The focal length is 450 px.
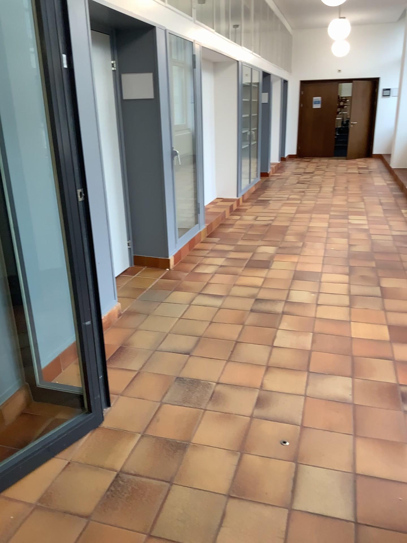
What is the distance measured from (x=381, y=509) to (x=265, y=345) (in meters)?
1.34

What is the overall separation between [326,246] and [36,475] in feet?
12.5

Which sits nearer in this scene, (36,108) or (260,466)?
(260,466)

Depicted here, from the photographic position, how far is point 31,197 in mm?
2439

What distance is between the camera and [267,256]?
4695mm

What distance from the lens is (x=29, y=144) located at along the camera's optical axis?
230cm

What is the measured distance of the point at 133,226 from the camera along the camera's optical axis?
14.7ft

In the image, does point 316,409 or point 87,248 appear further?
point 316,409

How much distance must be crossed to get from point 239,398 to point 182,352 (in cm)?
61

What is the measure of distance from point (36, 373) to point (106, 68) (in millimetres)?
2780

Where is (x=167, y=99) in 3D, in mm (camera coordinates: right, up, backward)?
(-321, 1511, -4105)

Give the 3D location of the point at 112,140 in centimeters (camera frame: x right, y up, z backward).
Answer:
(-83, 116, -415)

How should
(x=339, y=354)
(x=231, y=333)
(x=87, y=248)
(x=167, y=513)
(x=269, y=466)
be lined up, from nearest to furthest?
(x=167, y=513), (x=269, y=466), (x=87, y=248), (x=339, y=354), (x=231, y=333)

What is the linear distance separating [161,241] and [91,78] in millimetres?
1821

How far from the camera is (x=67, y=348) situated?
2.83 m

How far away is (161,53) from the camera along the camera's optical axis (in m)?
3.92

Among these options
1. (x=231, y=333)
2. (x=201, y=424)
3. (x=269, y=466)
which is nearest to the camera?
(x=269, y=466)

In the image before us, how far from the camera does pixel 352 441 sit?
211 cm

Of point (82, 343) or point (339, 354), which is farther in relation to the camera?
point (339, 354)

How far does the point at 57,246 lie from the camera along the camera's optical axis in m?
2.67

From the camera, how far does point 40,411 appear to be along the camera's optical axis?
2410 mm

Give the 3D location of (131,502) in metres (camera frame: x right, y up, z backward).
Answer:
(-0.29, -0.96, -1.82)

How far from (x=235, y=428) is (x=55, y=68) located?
70.9 inches
